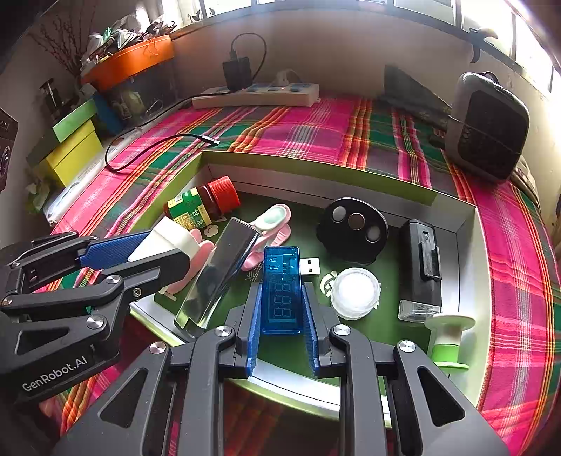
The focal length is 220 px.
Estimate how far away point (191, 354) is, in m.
0.067
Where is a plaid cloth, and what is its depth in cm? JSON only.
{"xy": [349, 132], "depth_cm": 25.0}
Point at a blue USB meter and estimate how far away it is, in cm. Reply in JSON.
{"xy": [281, 292], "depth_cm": 11.7}
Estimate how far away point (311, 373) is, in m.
0.100
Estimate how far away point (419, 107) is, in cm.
27.6
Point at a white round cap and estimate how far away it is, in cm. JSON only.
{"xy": [355, 293], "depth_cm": 10.9}
